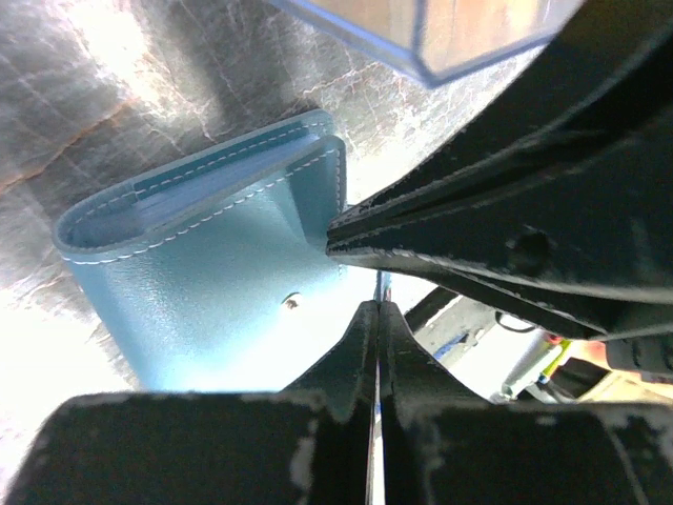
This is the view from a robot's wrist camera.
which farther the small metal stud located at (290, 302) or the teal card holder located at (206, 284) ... The small metal stud
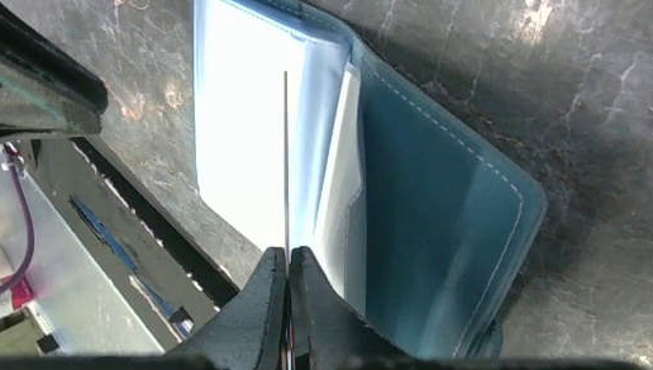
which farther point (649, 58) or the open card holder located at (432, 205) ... The open card holder located at (432, 205)
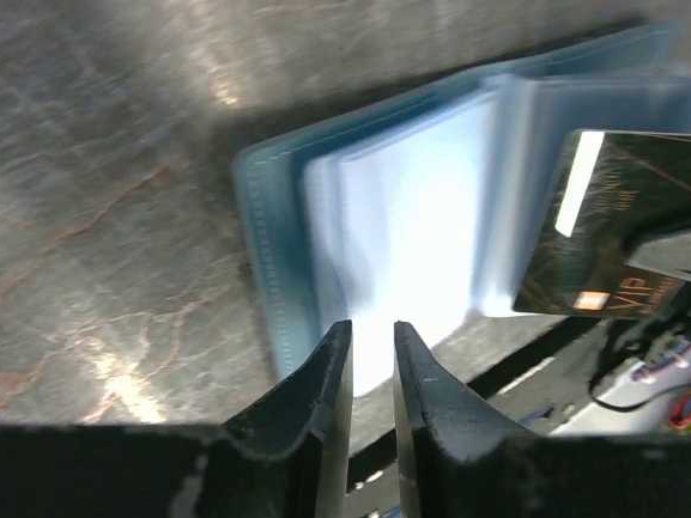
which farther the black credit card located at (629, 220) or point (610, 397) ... Point (610, 397)
